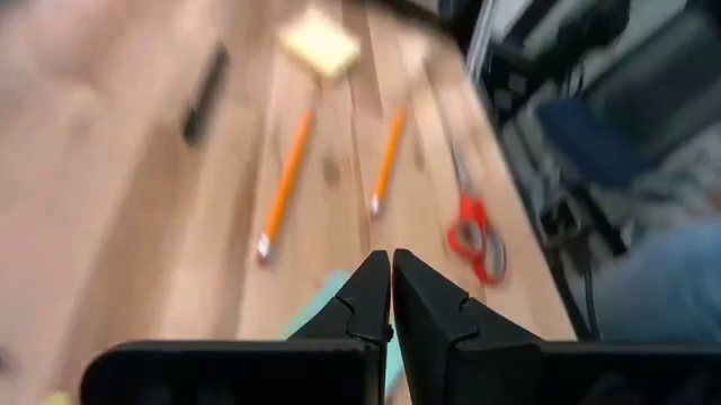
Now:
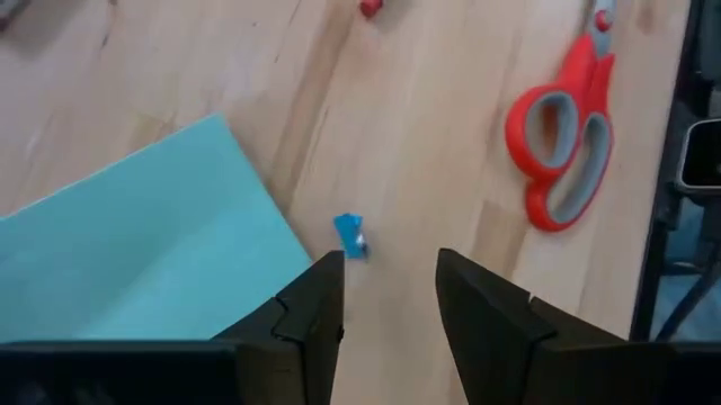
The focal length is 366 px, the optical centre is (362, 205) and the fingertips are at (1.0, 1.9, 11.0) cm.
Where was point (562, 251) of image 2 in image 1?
[507, 295]
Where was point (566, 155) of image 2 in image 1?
[480, 245]
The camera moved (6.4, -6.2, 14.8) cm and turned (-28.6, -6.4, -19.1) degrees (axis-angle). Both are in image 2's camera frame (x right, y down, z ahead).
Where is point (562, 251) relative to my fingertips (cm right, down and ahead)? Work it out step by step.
Match in image 1: (507, 295)
Lens distortion: small
With the camera's turn undone = (507, 295) rotated by (28.6, 6.4, 19.1) degrees = (544, 163)
Disparity in y = 163 - 251 = -88 px
Pixels from centre = 163 - 205 = -42 px
Depth = (focal length × move down - pixels from centre × move ahead) / disparity = (366 × (-6.2) - (-42) × 14.8) / (-88) = (-2269.2 - (-621.6)) / (-88) = -1647.6 / (-88) = 18.7 cm
Right of the camera = (x - centre x) × depth / focal length = (562 - 362) × 18.7 / 366 = 10.2 cm
Down from the camera = (y - centre y) × depth / focal length = (251 - 205) × 18.7 / 366 = 2.4 cm
From the fingertips = (right, down, depth) - fingertips = (10.2, 2.4, 18.7) - (1.0, 1.9, 11.0) = (9.2, 0.5, 7.7) cm
Between the fingers? no
